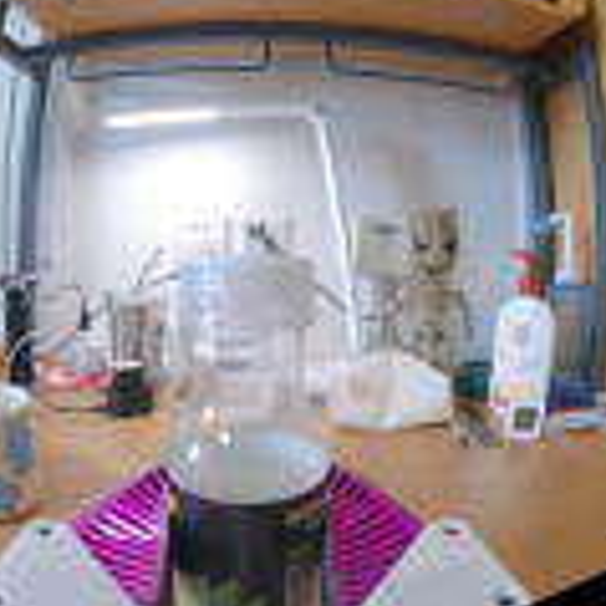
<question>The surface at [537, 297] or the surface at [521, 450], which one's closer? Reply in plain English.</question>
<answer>Comparing the surface at [521, 450] with the surface at [537, 297], the nearer to the camera is the surface at [521, 450].</answer>
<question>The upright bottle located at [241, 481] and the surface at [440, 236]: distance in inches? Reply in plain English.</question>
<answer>The 3D distance between the upright bottle located at [241, 481] and the surface at [440, 236] comes to 19.0 inches.</answer>
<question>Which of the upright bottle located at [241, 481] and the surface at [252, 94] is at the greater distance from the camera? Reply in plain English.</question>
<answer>As for the upright bottle located at [241, 481] and the surface at [252, 94], the farther away is the surface at [252, 94].</answer>
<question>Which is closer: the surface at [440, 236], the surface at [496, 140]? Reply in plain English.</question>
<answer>The nearer to the camera, of the surface at [440, 236] and the surface at [496, 140], is the surface at [440, 236].</answer>
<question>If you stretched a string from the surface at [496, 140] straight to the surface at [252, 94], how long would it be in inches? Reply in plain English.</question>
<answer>A straight line from the surface at [496, 140] to the surface at [252, 94] would be 16.6 inches long.</answer>
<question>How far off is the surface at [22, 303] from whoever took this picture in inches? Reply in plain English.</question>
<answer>The scene depth at the surface at [22, 303] is 18.6 inches.</answer>
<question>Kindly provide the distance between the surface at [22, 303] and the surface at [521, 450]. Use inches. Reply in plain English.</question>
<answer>The distance of the surface at [22, 303] from the surface at [521, 450] is about 23.4 inches.</answer>
